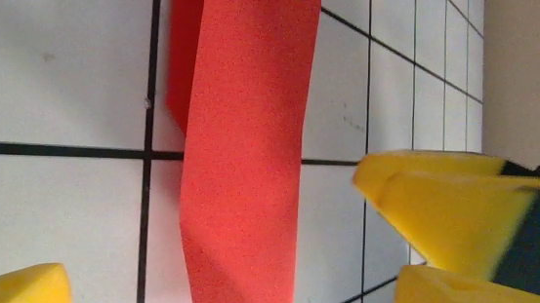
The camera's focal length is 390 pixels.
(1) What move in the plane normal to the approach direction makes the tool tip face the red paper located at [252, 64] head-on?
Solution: Right by 0.4 in, up by 0.8 in
